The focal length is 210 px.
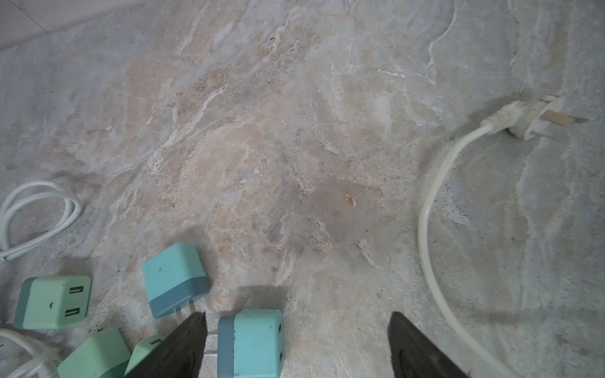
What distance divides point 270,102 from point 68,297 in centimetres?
25.5

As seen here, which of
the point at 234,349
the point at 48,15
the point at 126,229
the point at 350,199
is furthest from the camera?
the point at 48,15

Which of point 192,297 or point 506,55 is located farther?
point 506,55

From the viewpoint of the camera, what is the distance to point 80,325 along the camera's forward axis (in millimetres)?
205

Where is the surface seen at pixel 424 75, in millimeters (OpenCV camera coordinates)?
(127, -114, 202)

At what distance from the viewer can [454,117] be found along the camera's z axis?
18.9cm

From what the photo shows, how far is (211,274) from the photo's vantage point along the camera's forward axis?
0.195 m

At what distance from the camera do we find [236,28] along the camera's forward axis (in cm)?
25.2

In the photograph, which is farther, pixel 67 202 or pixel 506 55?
pixel 67 202

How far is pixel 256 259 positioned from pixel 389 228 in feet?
0.385

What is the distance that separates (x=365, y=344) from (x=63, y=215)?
0.332 metres

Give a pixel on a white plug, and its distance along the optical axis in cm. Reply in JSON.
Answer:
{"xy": [524, 119], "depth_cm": 16.0}

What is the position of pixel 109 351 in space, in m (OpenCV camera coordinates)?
(-0.151, 0.115, 0.175)

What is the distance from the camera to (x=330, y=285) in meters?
0.177

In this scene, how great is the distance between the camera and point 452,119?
189mm

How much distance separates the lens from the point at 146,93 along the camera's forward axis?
0.254m

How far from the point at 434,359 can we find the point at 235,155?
0.669ft

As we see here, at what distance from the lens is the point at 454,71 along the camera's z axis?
0.198 metres
